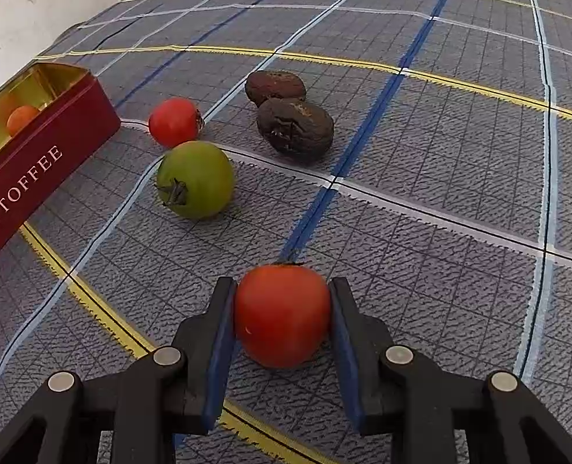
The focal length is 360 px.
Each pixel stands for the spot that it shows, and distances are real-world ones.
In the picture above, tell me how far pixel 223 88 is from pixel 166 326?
0.176 meters

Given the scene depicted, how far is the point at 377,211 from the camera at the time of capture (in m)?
0.154

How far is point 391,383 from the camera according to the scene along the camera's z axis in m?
0.076

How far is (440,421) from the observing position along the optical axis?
2.34 inches

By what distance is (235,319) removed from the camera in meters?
0.112

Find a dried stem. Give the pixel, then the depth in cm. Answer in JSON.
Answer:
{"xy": [176, 192], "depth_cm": 14.9}

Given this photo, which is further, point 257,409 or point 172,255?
point 172,255

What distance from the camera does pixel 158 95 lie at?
0.258 metres

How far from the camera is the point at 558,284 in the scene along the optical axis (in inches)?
4.49

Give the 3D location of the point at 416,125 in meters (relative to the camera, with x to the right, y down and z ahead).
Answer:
(0.072, -0.057, 0.181)

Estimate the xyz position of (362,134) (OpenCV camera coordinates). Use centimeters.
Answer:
(4.1, -5.2, 18.4)

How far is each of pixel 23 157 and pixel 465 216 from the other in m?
0.258

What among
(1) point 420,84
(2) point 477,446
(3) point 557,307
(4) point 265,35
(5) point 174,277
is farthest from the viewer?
(4) point 265,35

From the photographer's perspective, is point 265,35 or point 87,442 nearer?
point 87,442

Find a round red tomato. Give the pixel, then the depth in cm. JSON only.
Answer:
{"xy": [282, 315], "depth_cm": 10.4}

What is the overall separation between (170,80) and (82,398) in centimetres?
26.5

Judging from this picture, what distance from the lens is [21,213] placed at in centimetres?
19.8

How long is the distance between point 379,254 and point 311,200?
0.042m

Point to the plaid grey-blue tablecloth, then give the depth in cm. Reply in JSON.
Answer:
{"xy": [458, 175], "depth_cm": 15.6}

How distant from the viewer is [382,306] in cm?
12.8
